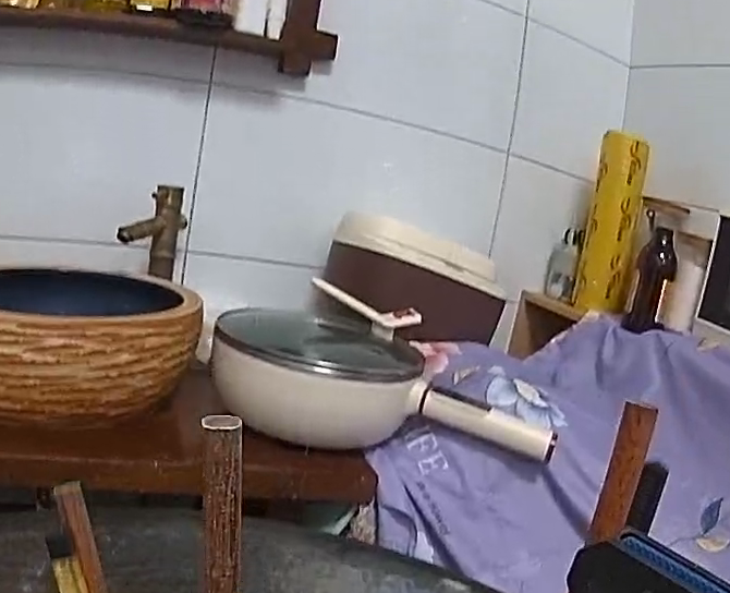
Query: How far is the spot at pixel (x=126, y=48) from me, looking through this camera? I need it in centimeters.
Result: approximately 102.4 cm
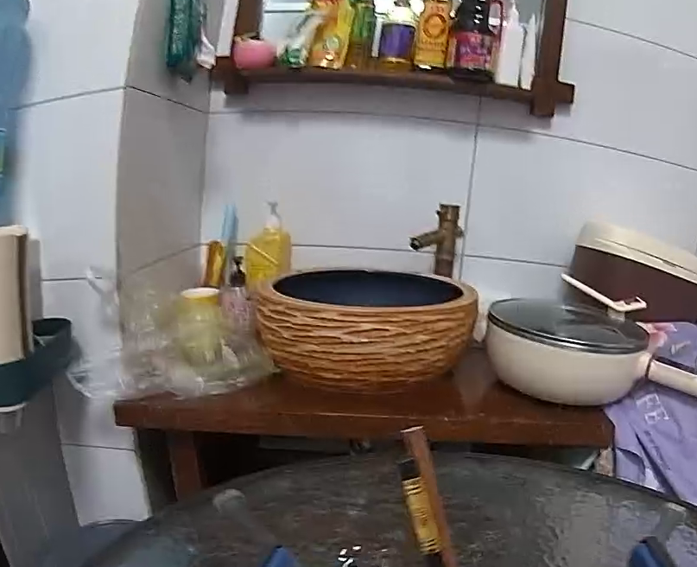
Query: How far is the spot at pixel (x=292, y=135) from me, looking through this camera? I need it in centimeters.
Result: approximately 114.5 cm
